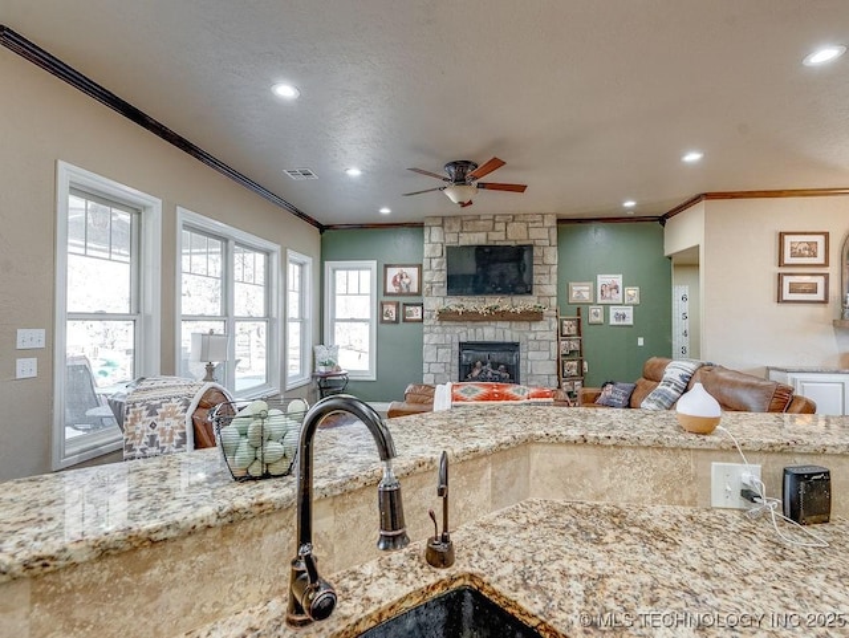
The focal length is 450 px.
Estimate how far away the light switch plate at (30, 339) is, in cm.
240.7
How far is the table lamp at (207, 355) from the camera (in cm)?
354.3
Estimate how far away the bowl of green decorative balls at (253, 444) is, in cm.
86.9
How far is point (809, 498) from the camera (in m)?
1.048
